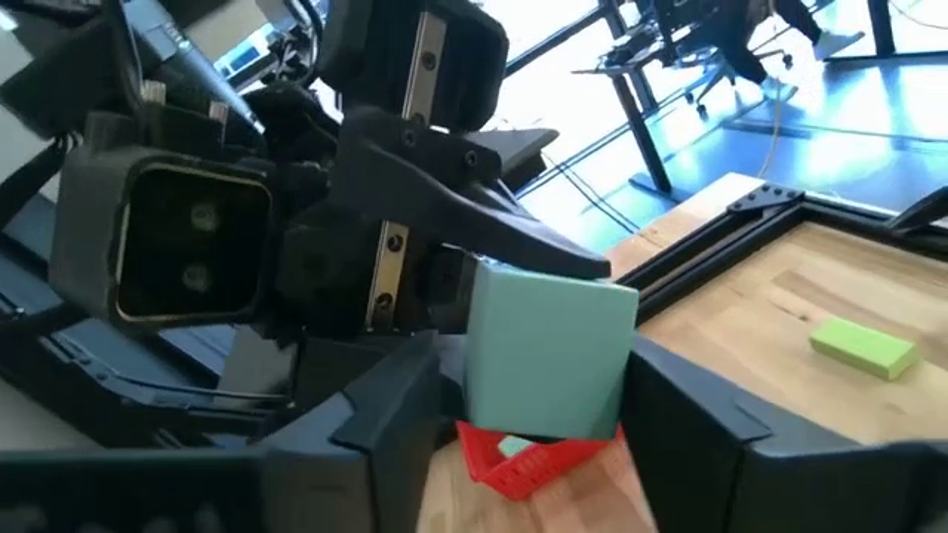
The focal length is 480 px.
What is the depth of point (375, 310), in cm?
15.6
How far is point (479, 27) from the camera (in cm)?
16.1
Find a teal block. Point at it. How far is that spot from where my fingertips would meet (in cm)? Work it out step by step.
Where the fingertips would meet: at (530, 350), depth ≈ 10.9 cm
Teal block: at (551, 324), depth ≈ 9.2 cm
Forward = object depth - fingertip depth = 9.2 - 10.9 = -1.7 cm
Right of the fingertips ≈ 0.2 cm
Down from the fingertips ≈ -0.8 cm
Total distance = sqrt(forward^2 + right^2 + down^2) = sqrt((-1.7)^2 + 0.2^2 + (-0.8)^2) = 1.9 cm
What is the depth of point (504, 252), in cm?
11.4
